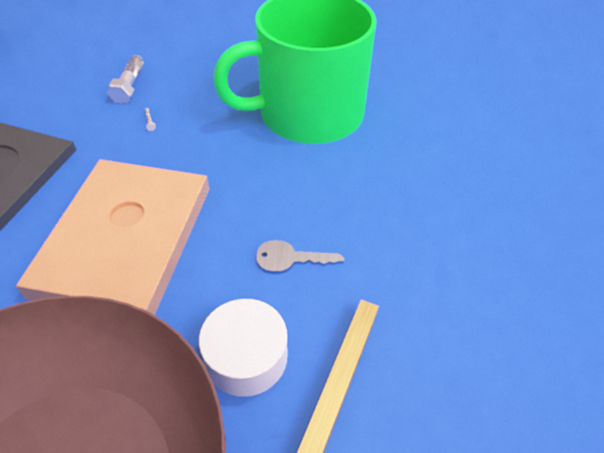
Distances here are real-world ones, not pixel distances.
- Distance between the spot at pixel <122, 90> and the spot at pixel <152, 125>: 4.6 cm
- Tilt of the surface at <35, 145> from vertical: 90 degrees
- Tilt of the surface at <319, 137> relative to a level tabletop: 90 degrees
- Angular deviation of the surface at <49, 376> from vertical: 55 degrees
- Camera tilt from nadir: 40 degrees
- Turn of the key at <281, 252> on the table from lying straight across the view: 3 degrees
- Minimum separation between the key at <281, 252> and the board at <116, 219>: 4.9 cm
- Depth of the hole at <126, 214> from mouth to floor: 0.4 cm
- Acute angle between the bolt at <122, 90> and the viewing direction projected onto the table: 5 degrees
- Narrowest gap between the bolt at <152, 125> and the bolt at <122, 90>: 1.8 cm
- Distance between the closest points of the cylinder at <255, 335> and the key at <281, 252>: 3.5 cm
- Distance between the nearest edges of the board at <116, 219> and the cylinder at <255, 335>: 3.9 cm
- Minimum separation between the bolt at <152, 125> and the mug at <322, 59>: 6.1 cm
